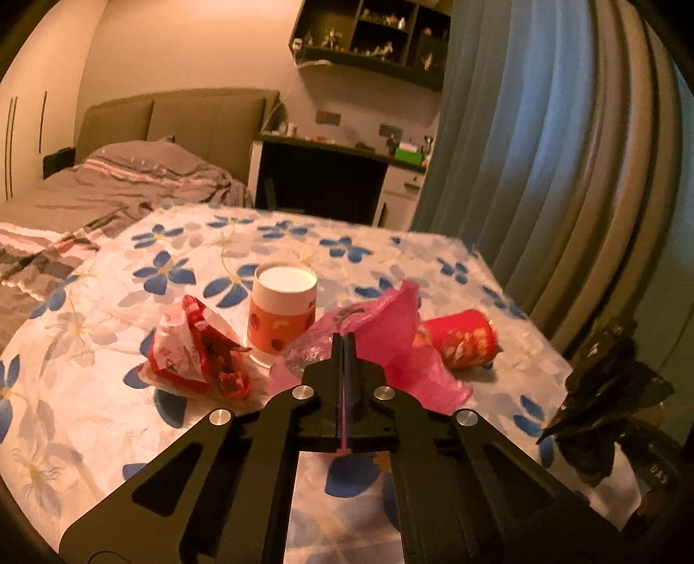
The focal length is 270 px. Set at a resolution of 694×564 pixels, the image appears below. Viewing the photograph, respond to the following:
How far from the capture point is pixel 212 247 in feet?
1.27

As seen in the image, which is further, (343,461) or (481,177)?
(481,177)

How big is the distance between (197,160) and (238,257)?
4.332ft

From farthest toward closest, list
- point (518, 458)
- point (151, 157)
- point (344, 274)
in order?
point (151, 157) > point (344, 274) > point (518, 458)

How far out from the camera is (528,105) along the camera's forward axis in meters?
0.53

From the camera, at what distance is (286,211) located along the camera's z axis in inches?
62.33

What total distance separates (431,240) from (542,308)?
0.34 meters

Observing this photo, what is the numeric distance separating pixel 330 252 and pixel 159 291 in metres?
0.29

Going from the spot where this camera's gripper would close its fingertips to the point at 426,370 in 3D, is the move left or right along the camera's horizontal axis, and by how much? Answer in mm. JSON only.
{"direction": "right", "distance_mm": 47}

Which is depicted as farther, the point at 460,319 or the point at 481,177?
the point at 481,177

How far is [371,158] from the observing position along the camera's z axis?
1.27m

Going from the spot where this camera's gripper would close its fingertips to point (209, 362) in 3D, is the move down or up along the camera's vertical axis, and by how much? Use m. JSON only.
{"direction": "down", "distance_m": 0.025}

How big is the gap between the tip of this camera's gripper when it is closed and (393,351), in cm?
3.0

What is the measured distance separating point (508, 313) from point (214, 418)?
487 mm

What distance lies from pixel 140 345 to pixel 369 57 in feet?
5.77

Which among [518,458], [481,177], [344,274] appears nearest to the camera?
[518,458]

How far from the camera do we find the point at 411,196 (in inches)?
53.46

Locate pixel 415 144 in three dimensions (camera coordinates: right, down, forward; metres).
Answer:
(0.528, -0.972, 1.731)

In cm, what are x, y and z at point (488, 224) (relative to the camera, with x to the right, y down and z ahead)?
(47.3, -16.9, 76.4)

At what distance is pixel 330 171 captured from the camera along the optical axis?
1.44 m

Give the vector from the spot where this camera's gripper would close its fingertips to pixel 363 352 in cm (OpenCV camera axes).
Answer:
(1.0, 0.5, 0.3)

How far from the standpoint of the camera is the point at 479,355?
23.8 cm

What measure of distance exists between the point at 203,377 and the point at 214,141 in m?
1.64

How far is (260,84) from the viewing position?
4.629 ft

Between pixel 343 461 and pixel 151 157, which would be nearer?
pixel 343 461

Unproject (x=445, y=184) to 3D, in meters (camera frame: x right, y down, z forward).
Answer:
(0.464, -0.420, 1.091)

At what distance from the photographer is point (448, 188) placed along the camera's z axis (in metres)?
1.05
